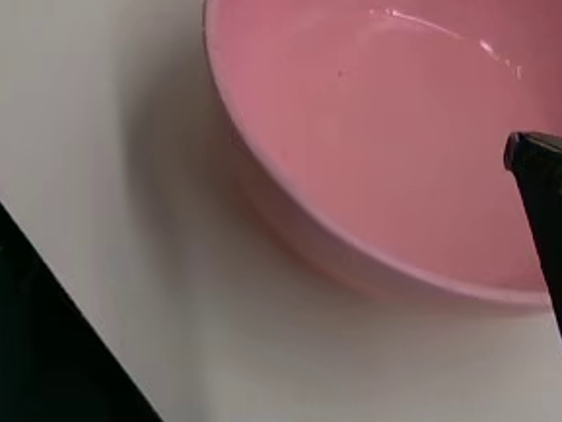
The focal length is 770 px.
> distance camera the point at (84, 18)
Give it in inches.
Approx. 9.8 inches.
> How much more depth does the bowl near (457, 76) have than the point at (432, 302) (inches)?
Approx. 3.0 inches.
> i need the depth for the point at (96, 205)
Give it in inches.
Approx. 8.7 inches.
> Is the point at (366, 94) at a shallower depth than the point at (240, 380)?
No.
> How far is the point at (335, 175) from where the picture was taken (inches)?
Approx. 9.0 inches.
> How distant is the bowl near (457, 76) from the point at (306, 51) (inches)?
Approx. 2.0 inches.
> Tell me the distance from the viewpoint to the point at (306, 51). Give it in inches.
Approx. 9.5 inches.
